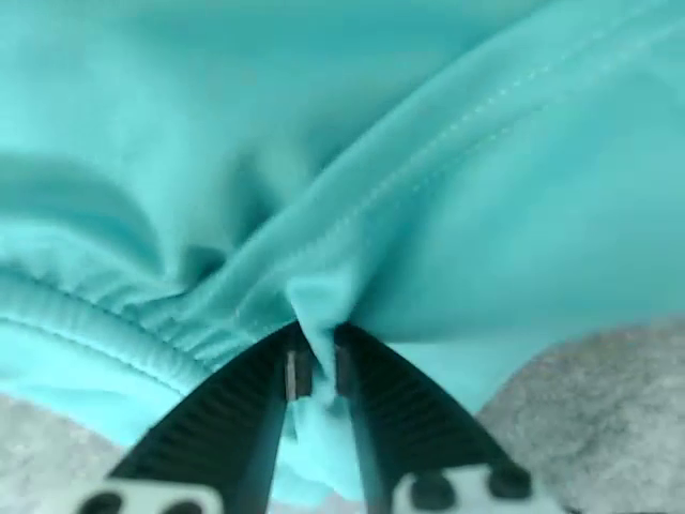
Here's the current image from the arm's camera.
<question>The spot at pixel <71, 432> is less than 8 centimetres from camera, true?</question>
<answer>no</answer>
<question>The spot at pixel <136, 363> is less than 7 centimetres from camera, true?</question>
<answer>no</answer>
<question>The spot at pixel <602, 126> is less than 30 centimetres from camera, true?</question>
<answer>yes</answer>
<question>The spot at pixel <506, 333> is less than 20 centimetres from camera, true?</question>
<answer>yes</answer>
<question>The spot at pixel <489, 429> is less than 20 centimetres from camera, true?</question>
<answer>yes</answer>
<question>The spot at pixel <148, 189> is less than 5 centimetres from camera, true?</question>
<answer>no</answer>
